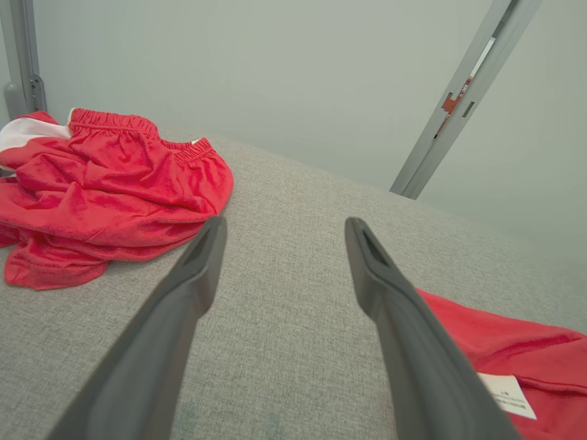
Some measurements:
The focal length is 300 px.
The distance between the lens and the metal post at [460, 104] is 25.5 inches.
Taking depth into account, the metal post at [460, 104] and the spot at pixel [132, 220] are 27.4 inches apart.
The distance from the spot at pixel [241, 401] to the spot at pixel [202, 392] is 0.9 inches.
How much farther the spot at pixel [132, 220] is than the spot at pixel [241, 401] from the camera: 1.1 inches.
